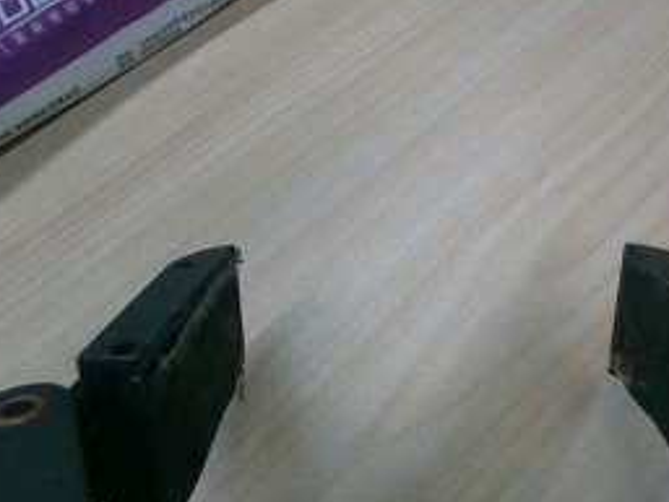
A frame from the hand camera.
- viewer distance to pixel (149, 141): 14.1 cm
- estimated depth of pixel (529, 92): 14.3 cm
- pixel (128, 448)/pixel (376, 237) farther from lens: pixel (376, 237)
